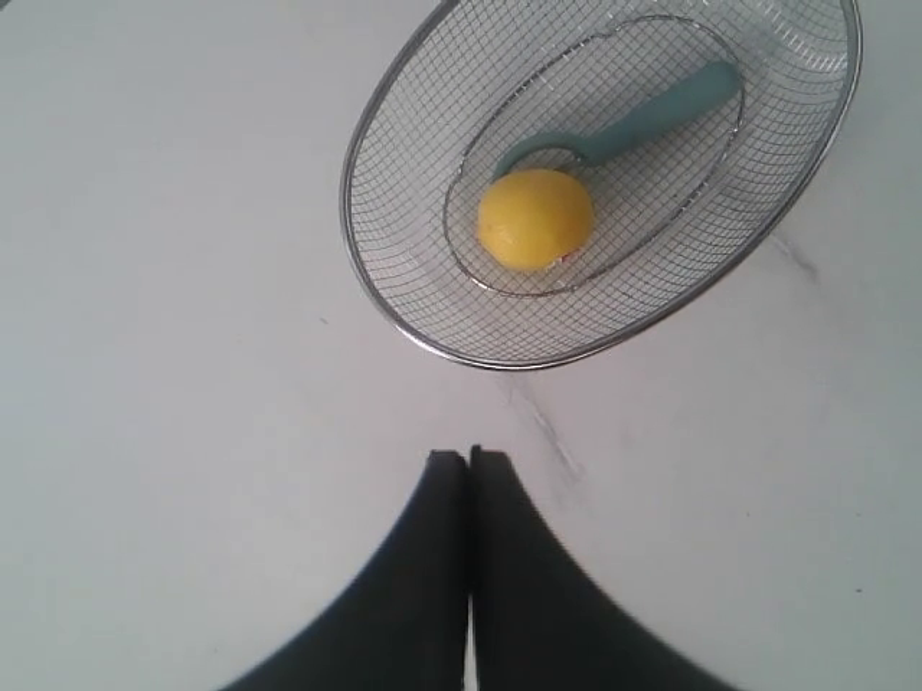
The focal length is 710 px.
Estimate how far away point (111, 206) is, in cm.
49.6
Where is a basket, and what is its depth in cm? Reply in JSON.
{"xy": [378, 272], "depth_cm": 41.5}
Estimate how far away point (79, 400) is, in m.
0.475
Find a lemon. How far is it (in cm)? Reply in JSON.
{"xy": [536, 218], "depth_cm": 38.8}
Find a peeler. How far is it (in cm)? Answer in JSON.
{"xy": [647, 123], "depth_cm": 41.8}
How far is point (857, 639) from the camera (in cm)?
38.1
